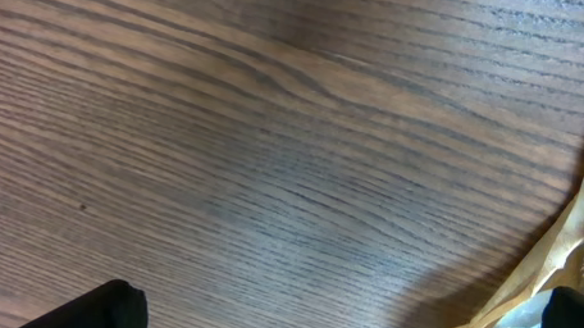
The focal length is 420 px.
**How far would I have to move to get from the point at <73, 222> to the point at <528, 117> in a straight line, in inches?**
7.8

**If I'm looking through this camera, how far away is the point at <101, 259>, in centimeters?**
20.8

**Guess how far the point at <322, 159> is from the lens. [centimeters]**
16.3

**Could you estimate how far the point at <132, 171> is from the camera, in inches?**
7.3

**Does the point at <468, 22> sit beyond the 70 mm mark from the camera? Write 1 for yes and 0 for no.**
1

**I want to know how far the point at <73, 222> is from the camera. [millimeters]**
203

